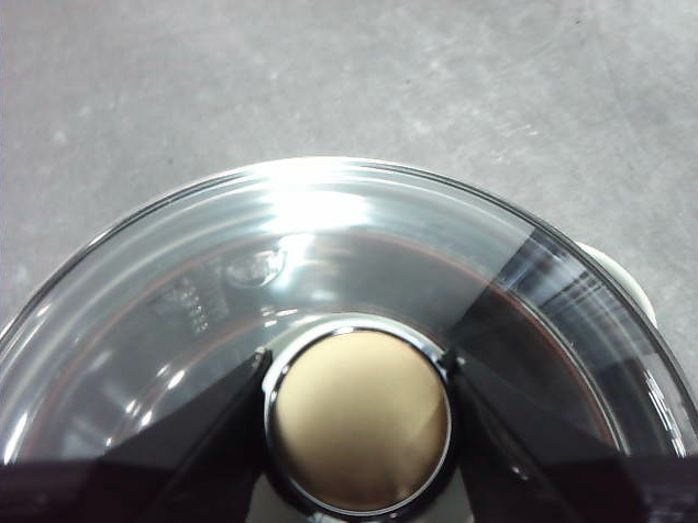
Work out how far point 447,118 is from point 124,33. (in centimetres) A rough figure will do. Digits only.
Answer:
30
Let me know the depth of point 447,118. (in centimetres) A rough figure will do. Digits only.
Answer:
44
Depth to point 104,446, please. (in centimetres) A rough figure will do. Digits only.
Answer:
16
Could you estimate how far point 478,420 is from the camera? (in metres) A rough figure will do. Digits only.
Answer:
0.10
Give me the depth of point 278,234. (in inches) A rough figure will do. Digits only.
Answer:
7
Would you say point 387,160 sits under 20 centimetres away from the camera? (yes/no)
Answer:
No.
